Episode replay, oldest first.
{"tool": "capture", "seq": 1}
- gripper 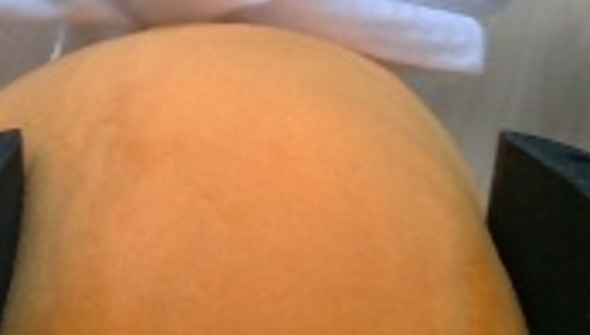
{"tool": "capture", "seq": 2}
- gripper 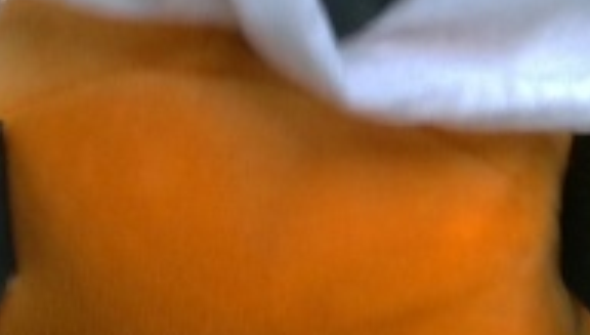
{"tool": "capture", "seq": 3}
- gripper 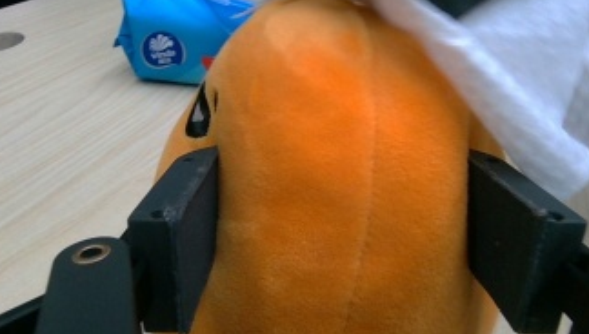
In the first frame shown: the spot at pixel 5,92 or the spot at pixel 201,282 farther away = spot at pixel 5,92
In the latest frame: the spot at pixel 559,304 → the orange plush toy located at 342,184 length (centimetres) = 4
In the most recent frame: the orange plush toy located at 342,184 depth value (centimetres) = 8
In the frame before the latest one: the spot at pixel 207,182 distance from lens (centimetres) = 8
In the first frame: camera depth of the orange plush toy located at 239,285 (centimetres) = 8
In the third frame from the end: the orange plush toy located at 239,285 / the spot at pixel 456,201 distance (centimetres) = 3
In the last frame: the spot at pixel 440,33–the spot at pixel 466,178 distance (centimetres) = 3
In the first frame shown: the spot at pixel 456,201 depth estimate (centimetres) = 10
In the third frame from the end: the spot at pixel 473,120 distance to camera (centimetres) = 25
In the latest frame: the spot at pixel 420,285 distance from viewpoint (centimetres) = 8
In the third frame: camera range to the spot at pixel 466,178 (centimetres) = 9
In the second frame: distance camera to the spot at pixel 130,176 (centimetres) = 8
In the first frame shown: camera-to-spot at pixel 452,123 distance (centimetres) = 25
